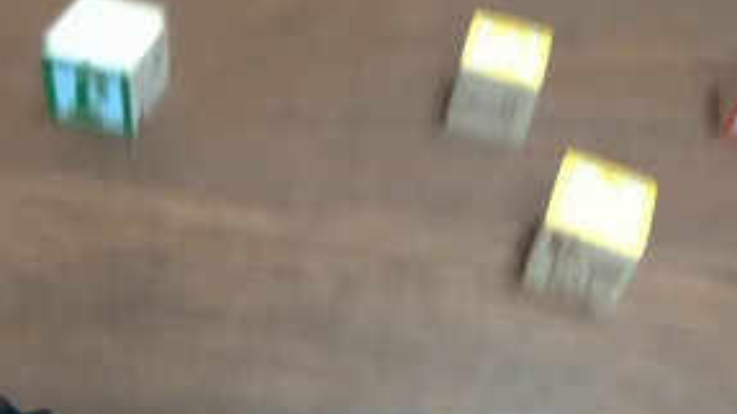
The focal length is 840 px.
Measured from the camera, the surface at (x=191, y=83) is 307mm away.
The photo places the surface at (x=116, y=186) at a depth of 270mm.
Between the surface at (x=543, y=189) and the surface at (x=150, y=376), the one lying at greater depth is the surface at (x=543, y=189).
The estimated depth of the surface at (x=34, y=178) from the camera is 268mm.
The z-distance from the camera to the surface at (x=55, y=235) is 254mm.
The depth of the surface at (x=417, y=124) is 307mm.
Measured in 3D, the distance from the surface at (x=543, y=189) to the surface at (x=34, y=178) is 167mm.
